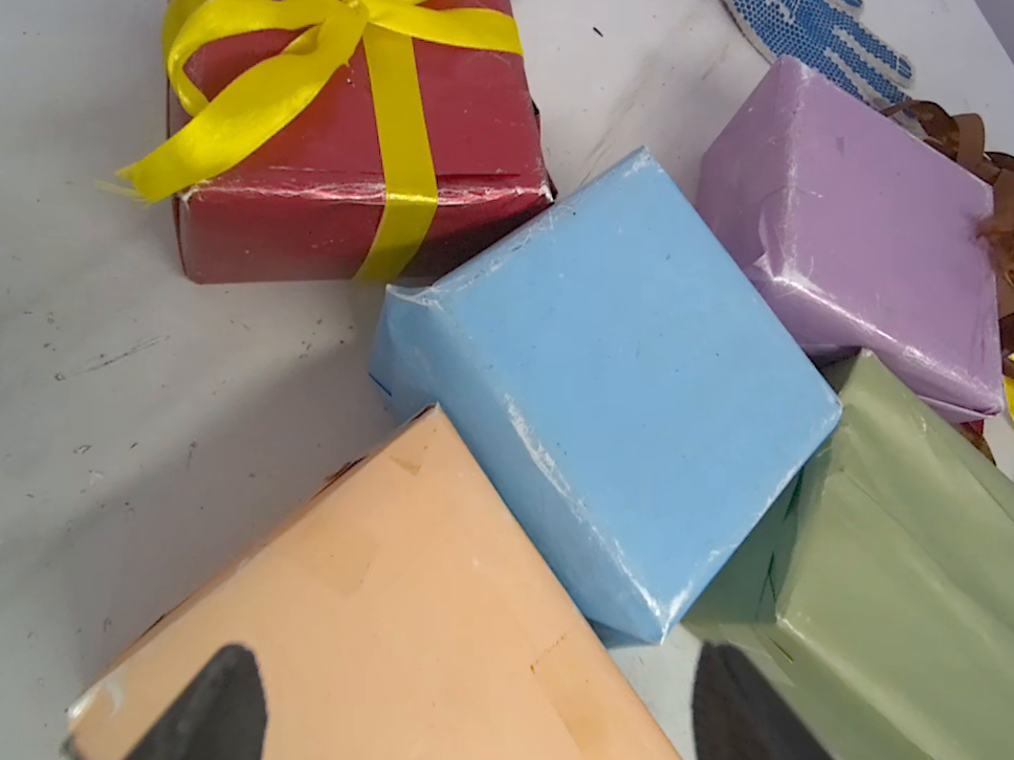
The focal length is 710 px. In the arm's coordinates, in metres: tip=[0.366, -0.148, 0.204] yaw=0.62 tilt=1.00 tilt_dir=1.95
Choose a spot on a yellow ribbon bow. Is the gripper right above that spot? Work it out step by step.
Yellow ribbon bow: at (338, 38)
Going straight down, the gripper lands at: (339, 686)
Gap right in the picture ~ -0.025 m
Gap up in the picture ~ 0.187 m
Picture right, in the arm's axes = (cos(yaw), sin(yaw)) = (cos(0.62), sin(0.62)) = (0.814, 0.581)
Picture up, in the arm's axes = (-sin(yaw), cos(yaw)) = (-0.581, 0.814)
Move = gap right * picture right + gap up * picture up = -0.025 * (0.814, 0.581) + 0.187 * (-0.581, 0.814) = (-0.129, 0.138) m
Goal = tip + move = (0.366, -0.148) + (-0.129, 0.138) = (0.237, -0.010) m
Length of the move = sqrt((-0.129)**2 + 0.138**2) = 0.189 m
Lined up (within 0.02 m)? 0.189 >= 0.02, so no
